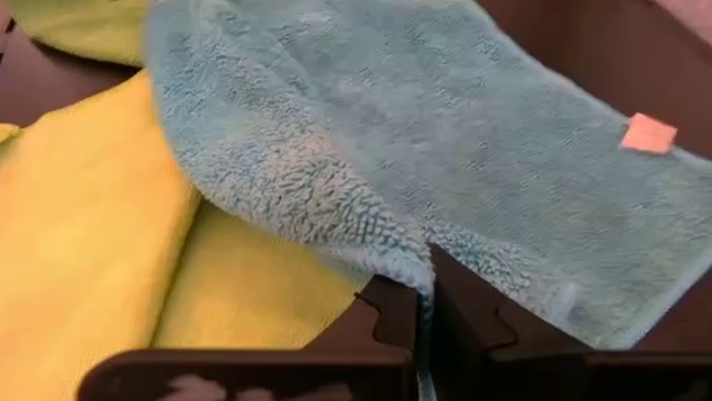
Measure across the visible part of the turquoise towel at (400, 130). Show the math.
Real size ~ 28.3 cm
Endpoints: (150, 9), (699, 276)
Size in the image = sqrt((699 - 150)**2 + (276 - 9)**2) = 610 px
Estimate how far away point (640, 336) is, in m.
0.16
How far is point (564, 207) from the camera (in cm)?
19.1
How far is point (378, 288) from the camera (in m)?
0.08
